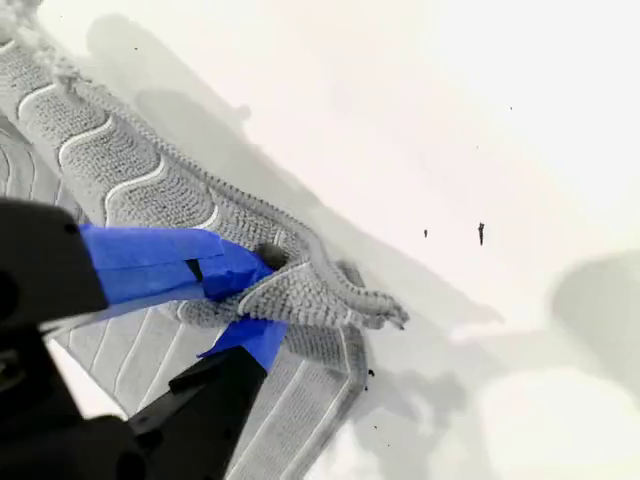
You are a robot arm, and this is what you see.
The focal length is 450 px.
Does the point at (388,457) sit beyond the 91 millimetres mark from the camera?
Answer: yes
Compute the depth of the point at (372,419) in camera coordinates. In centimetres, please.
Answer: It's 21.3 centimetres away.
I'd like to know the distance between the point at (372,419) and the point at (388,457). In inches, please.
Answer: Somewhere around 0.8 inches.
